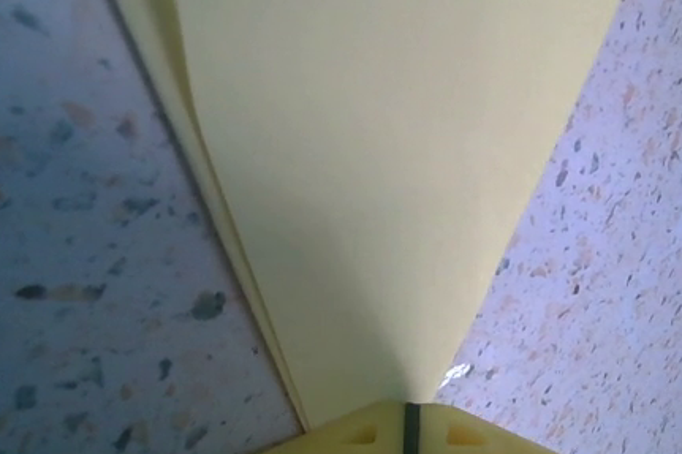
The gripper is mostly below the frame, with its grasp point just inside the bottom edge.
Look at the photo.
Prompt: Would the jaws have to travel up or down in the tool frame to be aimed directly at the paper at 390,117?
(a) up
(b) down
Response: a

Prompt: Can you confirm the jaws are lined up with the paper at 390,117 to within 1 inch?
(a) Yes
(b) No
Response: b

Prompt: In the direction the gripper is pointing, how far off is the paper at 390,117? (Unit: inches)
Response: 0.3 inches

